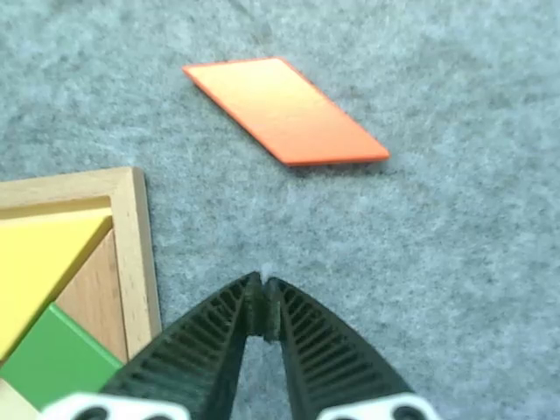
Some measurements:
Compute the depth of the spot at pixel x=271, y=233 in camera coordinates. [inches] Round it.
6 inches
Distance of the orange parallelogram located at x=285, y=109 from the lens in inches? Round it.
5 inches
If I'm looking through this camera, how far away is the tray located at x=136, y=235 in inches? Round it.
5 inches
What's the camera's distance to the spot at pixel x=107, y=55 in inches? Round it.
6 inches
